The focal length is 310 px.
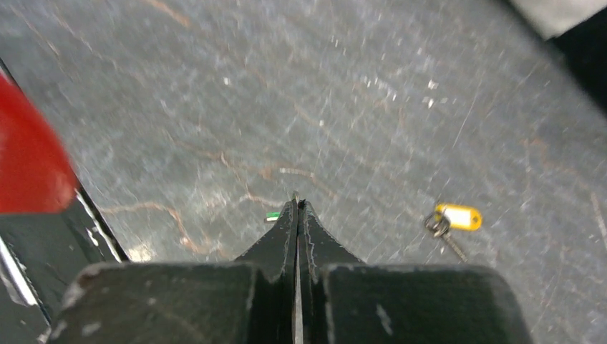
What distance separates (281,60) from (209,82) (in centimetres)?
8.0

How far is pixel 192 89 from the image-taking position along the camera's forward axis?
1.003ft

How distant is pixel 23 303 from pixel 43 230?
0.054 m

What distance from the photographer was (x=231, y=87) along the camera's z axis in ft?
1.027

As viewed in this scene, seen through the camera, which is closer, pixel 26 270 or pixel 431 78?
pixel 26 270

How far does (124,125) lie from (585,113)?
51.2 centimetres

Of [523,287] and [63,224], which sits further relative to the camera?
[523,287]

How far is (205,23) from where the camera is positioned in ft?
1.092

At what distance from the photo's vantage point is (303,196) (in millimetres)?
288

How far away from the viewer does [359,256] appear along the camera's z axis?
0.912 ft

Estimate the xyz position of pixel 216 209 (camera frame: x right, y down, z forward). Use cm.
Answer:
(-7.5, 3.2, 27.3)

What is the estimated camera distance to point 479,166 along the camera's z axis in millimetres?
325

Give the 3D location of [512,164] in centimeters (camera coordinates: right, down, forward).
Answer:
(22.7, -0.9, 33.1)

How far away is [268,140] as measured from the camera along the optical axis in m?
0.300

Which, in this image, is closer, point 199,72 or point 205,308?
point 205,308

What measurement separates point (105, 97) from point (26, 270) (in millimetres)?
159

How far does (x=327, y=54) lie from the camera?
342 millimetres
